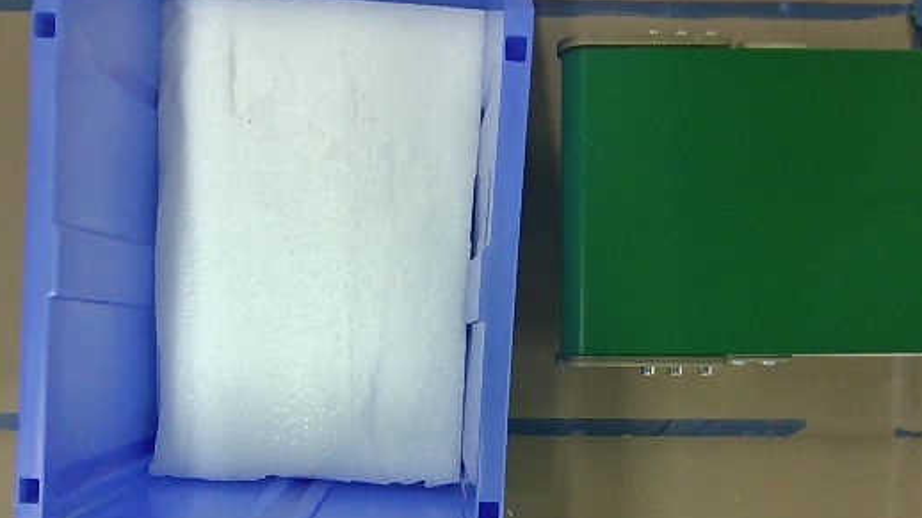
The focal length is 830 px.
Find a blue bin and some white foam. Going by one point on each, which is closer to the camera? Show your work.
Blue bin: pixel (91, 502), depth ≈ 37.9 cm
White foam: pixel (321, 118), depth ≈ 43.8 cm
Comparison: 37.9 < 43.8
Closer to the camera: blue bin
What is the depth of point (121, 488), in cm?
41.1
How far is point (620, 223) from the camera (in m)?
0.40
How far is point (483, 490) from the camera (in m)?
0.34
